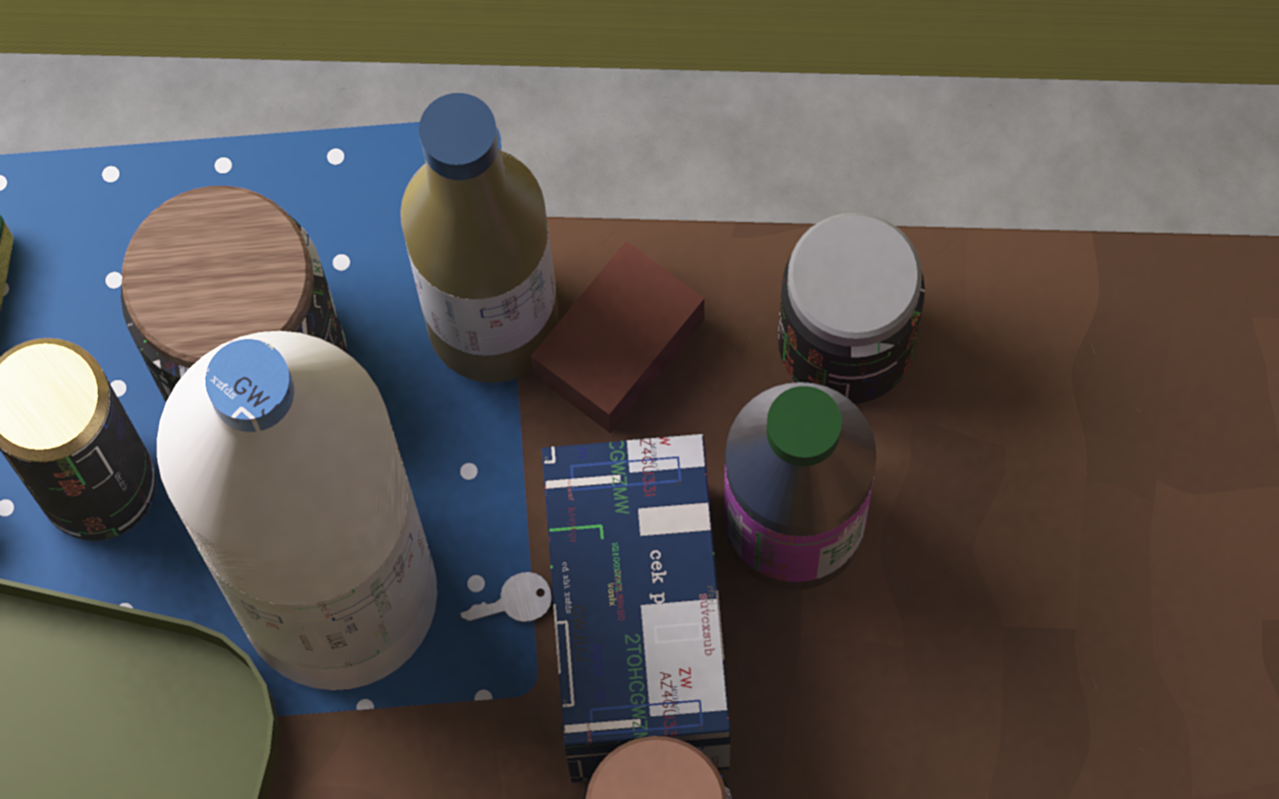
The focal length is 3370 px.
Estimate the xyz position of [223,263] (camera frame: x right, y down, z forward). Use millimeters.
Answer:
(-173, -57, 1405)

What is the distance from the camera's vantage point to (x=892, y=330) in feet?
4.689

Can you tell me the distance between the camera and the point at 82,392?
4.525 ft

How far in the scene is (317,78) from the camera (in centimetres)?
227.2

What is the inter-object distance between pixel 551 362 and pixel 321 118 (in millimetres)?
811

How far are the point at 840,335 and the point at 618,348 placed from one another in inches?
4.56

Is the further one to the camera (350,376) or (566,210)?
(566,210)

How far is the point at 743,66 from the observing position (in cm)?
225.9

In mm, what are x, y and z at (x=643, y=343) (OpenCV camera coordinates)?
(2, -25, 1492)

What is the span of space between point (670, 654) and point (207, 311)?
23.9cm

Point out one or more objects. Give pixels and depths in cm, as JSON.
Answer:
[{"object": "can", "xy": [72, 440], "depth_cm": 137.4}]

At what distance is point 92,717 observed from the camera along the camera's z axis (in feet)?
4.831

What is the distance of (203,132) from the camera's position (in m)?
2.262

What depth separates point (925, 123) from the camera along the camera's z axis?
7.396 feet

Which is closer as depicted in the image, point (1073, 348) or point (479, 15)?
point (1073, 348)

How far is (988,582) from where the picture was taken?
4.878 feet

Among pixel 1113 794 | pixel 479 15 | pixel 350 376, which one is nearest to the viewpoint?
pixel 350 376

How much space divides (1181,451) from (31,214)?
0.533 m
